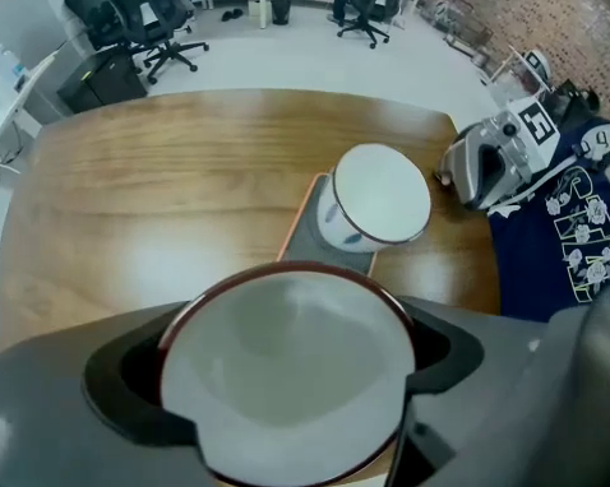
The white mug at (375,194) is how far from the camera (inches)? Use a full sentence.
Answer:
From the lens, the white mug at (375,194) is about 5.9 in away.
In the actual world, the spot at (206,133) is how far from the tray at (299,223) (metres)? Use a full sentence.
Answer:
The distance of the spot at (206,133) from the tray at (299,223) is about 0.203 m.
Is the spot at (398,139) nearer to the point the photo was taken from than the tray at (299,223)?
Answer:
no
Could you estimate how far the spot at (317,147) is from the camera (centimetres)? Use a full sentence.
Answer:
The camera is separated from the spot at (317,147) by 25.7 cm.
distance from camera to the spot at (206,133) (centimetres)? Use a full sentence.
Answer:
Along the camera's viewing axis, the spot at (206,133) is 24.1 cm out.
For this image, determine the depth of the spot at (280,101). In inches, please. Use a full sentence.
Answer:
Along the camera's viewing axis, the spot at (280,101) is 10.4 in out.
